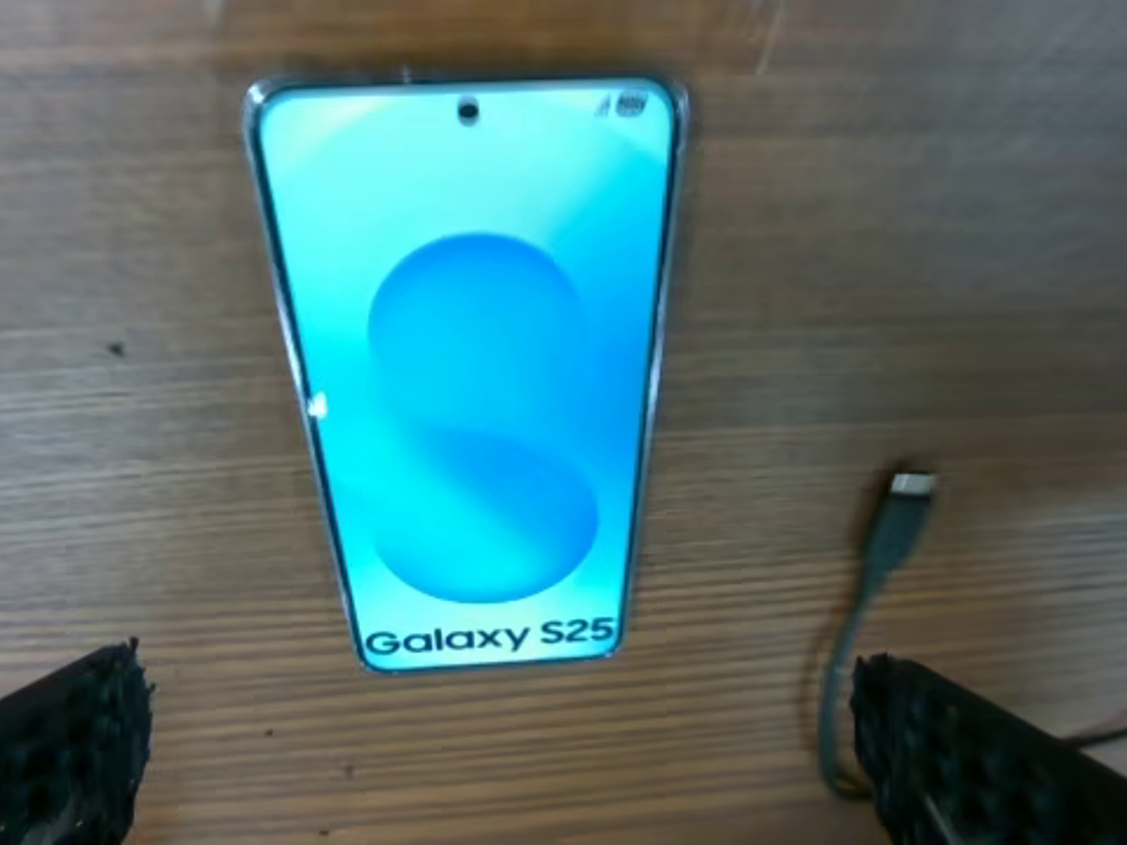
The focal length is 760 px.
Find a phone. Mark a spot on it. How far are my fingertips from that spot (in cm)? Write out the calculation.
Where the fingertips would meet: at (511, 693), depth ≈ 9.5 cm
Phone: at (466, 198), depth ≈ 12.9 cm
Forward = object depth − fingertip depth = 12.9 − 9.5 = 3.4 cm
Right of the fingertips ≈ -0.8 cm
Down from the fingertips ≈ -7.2 cm
Distance = √(forward² + right² + down²) = √(3.4² + (-0.8)² + (-7.2)²) = 8.0 cm
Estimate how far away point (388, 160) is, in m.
0.124
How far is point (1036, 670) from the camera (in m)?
0.249
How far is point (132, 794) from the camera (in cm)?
9.4
